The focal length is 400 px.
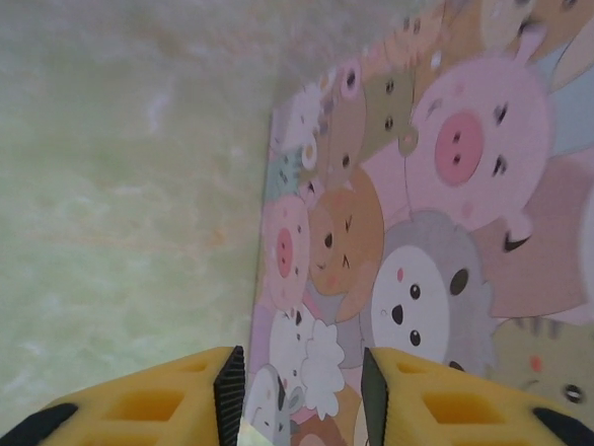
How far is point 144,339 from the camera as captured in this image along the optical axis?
9.01 inches

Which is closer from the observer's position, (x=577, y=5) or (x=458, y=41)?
(x=577, y=5)

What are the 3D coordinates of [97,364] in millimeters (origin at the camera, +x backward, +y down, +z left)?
(-216, 77, 108)

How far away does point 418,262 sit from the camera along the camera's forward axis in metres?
0.147

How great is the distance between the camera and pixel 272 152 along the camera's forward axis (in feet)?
0.897

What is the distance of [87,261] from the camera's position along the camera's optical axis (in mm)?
216

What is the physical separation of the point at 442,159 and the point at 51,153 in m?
0.195

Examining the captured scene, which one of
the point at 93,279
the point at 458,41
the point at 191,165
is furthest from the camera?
the point at 191,165

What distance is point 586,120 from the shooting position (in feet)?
0.345

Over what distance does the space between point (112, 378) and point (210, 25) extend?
0.738 ft

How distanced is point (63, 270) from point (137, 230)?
0.043 m

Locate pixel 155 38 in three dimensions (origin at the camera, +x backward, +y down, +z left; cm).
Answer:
(-24.2, -11.4, 8.7)

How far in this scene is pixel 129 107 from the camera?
0.232 metres

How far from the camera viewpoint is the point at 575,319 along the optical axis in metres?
0.102

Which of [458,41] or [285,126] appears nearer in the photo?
[458,41]

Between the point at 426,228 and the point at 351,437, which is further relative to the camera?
the point at 351,437

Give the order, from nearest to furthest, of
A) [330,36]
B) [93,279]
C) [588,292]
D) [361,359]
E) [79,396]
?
[79,396] < [588,292] < [361,359] < [93,279] < [330,36]

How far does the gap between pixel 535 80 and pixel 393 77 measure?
2.58 inches

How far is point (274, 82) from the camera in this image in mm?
284

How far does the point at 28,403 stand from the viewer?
0.199m

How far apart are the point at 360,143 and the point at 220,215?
111 mm

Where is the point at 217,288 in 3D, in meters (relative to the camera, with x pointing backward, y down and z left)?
(-0.253, 0.041, 0.050)

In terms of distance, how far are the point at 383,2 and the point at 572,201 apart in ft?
1.005
